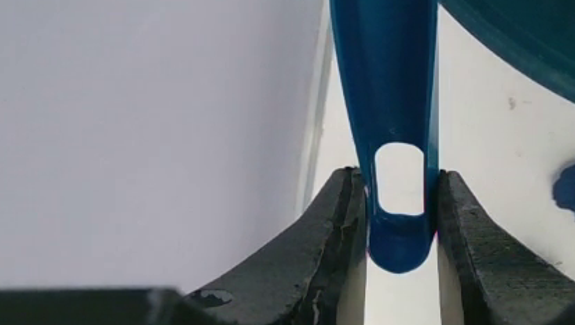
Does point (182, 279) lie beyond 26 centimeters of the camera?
yes

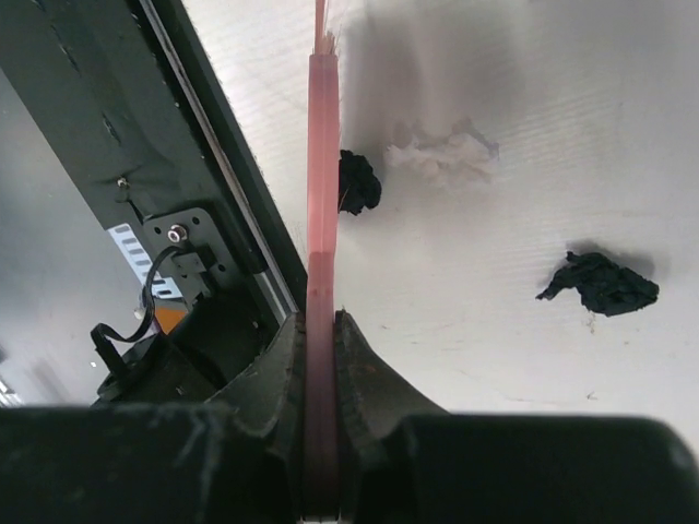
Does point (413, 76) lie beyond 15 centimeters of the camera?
yes

